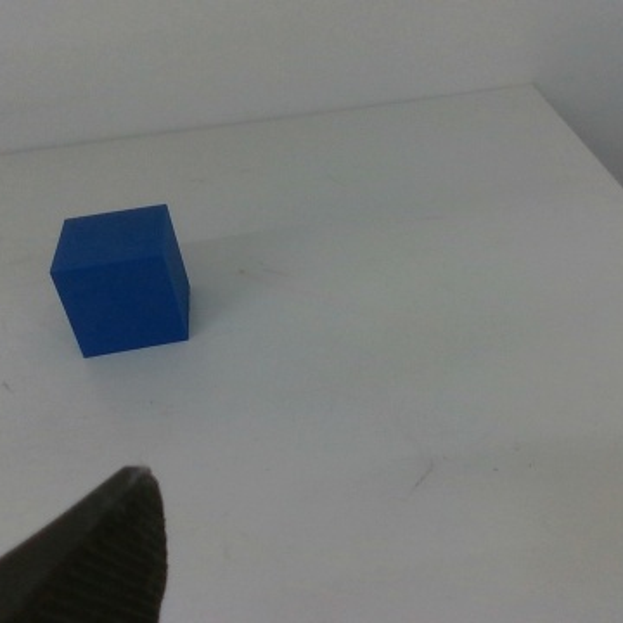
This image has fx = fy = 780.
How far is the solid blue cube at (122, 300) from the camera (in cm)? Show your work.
Actual size: about 6.9 cm
Opposite edges: (108, 213), (131, 348)
Size in the image = sqrt((131 - 108)^2 + (348 - 213)^2) = 137 px
Distance from the camera = focal length * actual size / size in the image = 780 * 6.9 / 137 = 39.3 cm
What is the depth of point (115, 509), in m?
0.10
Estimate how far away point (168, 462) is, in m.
0.32
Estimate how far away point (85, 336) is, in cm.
37.8
